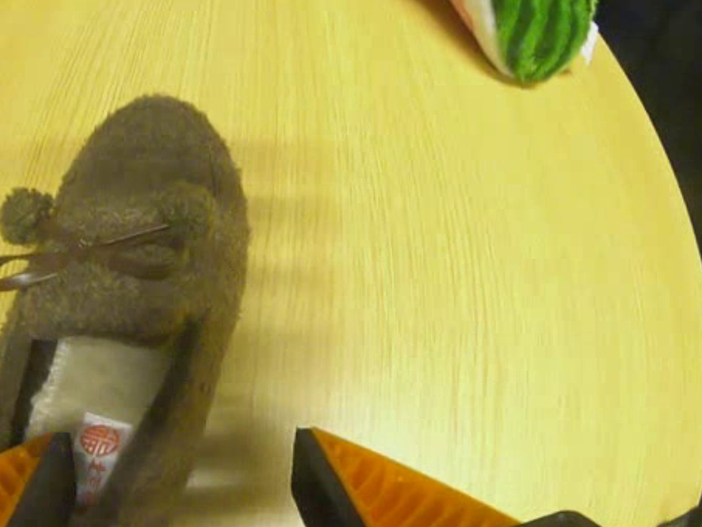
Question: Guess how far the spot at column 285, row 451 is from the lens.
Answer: 214 millimetres.

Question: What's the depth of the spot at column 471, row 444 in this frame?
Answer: 235 millimetres.

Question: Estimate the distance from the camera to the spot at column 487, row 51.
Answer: 328 millimetres.

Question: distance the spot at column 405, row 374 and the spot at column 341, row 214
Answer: 98 millimetres.

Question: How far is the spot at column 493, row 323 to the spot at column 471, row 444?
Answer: 71 millimetres.

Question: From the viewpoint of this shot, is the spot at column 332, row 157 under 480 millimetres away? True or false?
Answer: True.

